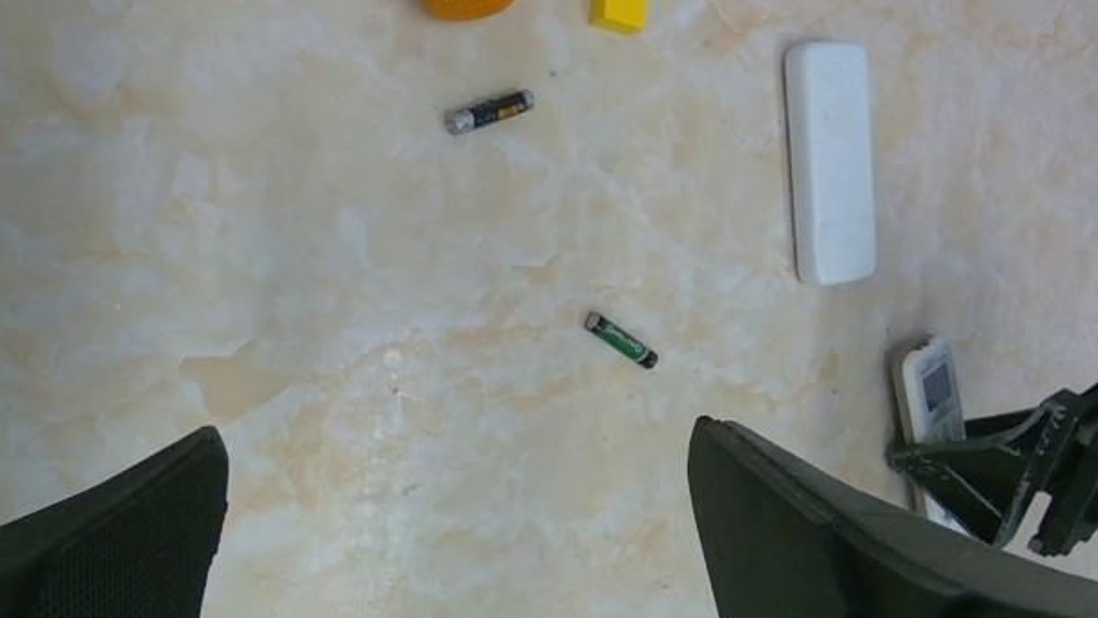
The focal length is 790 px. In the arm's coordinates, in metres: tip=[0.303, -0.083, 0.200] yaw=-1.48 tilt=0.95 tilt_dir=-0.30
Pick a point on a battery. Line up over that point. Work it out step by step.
Battery: at (469, 119)
Where the gripper would land: (249, 382)
Error right in the image: about 0.091 m
Error up in the image: about 0.112 m
Image right, in the arm's axes = (cos(yaw), sin(yaw)) = (cos(-1.48), sin(-1.48)) = (0.091, -0.996)
Image up, in the arm's axes = (-sin(yaw), cos(yaw)) = (0.996, 0.091)
Move = error right * image right + error up * image up = 0.091 * (0.091, -0.996) + 0.112 * (0.996, 0.091) = (0.120, -0.080) m
Goal = tip + move = (0.303, -0.083) + (0.120, -0.080) = (0.423, -0.163) m
Distance to move = sqrt(0.120^2 + (-0.080)^2) = 0.144 m
Lined up before moving (within 0.02 m)? 0.144 >= 0.02, so no
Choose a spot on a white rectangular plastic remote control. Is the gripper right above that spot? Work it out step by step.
White rectangular plastic remote control: at (828, 137)
Where the gripper would land: (249, 382)
Error right in the image: about 0.311 m
Error up in the image: about 0.128 m
Image right, in the arm's axes = (cos(yaw), sin(yaw)) = (cos(-1.48), sin(-1.48)) = (0.091, -0.996)
Image up, in the arm's axes = (-sin(yaw), cos(yaw)) = (0.996, 0.091)
Move = error right * image right + error up * image up = 0.311 * (0.091, -0.996) + 0.128 * (0.996, 0.091) = (0.156, -0.298) m
Goal = tip + move = (0.303, -0.083) + (0.156, -0.298) = (0.459, -0.381) m
Distance to move = sqrt(0.156^2 + (-0.298)^2) = 0.336 m
Lined up (within 0.02 m)? 0.336 >= 0.02, so no
